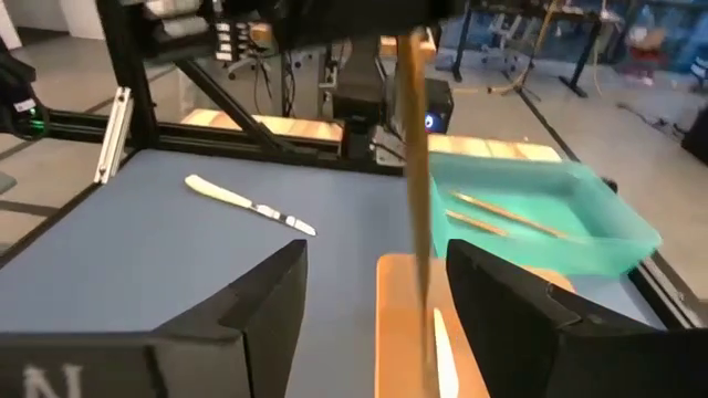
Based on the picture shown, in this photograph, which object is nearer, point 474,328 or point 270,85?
point 474,328

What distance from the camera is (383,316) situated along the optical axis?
0.372 m

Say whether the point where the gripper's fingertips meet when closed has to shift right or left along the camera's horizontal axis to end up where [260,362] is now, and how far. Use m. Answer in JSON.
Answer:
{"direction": "left", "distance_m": 0.027}

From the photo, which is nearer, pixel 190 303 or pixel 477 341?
pixel 477 341

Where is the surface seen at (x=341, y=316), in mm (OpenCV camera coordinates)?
(-10, 124, 370)

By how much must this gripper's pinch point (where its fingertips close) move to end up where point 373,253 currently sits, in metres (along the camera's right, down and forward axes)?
(0.017, 0.054, 0.342)

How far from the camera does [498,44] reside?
3868mm

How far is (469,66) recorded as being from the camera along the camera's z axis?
13.272 feet

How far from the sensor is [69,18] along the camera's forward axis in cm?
373.0

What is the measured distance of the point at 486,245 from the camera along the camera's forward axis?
15.95 inches

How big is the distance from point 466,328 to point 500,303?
20 mm

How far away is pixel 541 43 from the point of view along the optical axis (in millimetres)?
3916

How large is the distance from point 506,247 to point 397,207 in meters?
0.171

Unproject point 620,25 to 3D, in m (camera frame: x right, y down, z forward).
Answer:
(2.950, -1.866, 3.900)

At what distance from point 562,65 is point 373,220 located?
4.515m

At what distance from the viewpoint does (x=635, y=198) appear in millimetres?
2179

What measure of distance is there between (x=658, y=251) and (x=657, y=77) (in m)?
3.549

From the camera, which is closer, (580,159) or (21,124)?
(21,124)

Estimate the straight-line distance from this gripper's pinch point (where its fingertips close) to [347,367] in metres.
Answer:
0.257

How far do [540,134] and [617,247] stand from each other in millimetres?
2762

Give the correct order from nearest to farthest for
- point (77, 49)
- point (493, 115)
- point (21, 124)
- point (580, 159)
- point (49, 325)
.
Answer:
point (49, 325)
point (21, 124)
point (580, 159)
point (493, 115)
point (77, 49)

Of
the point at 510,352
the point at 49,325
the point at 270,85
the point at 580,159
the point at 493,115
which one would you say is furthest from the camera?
the point at 493,115

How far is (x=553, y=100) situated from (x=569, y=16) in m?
0.818

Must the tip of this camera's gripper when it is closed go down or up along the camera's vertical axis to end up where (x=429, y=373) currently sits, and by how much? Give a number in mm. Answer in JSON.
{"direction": "down", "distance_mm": 143}

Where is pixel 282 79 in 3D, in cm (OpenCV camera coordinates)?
(-31.6, -53.8, 165.3)

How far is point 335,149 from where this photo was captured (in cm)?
64.4

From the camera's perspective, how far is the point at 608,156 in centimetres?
262.8
